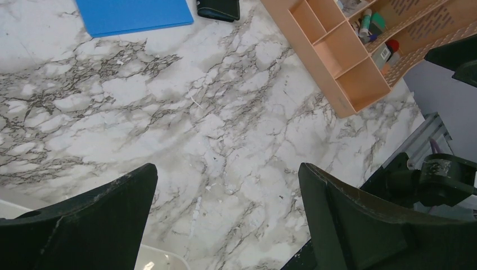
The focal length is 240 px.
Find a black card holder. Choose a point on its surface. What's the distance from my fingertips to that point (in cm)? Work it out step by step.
Where the fingertips would meet: pixel (228, 168), depth ≈ 14.9 cm
Black card holder: pixel (225, 12), depth ≈ 42.4 cm
Ahead = object depth − fingertip depth = 42.4 − 14.9 = 27.5 cm
Right of the fingertips ≈ -1.9 cm
Down from the fingertips ≈ -23.8 cm
Straight-line distance = √(ahead² + right² + down²) = √(27.5² + (-1.9)² + (-23.8)²) = 36.4 cm
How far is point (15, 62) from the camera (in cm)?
29.4
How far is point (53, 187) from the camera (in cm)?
28.6
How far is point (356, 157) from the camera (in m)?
0.52
